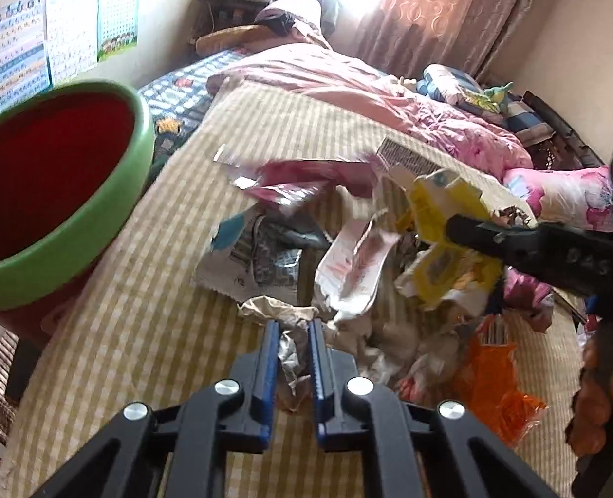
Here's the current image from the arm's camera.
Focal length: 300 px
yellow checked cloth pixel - <161, 338>
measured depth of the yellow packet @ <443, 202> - 189 millimetres.
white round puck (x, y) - No white round puck in this image.
